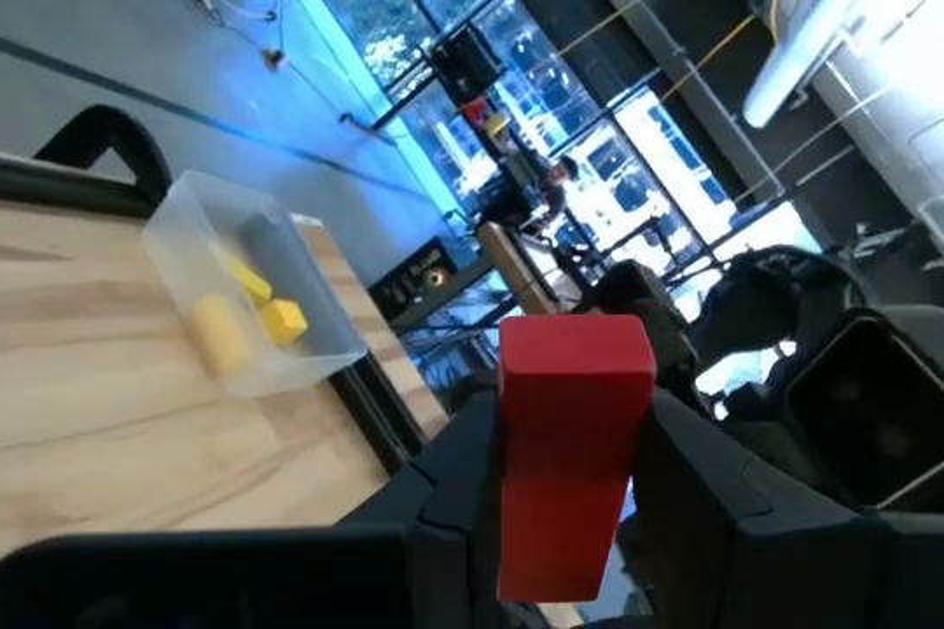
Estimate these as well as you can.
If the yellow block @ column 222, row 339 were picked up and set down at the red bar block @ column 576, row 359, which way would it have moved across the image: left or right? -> Right
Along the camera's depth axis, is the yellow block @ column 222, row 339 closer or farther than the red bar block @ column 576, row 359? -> Farther
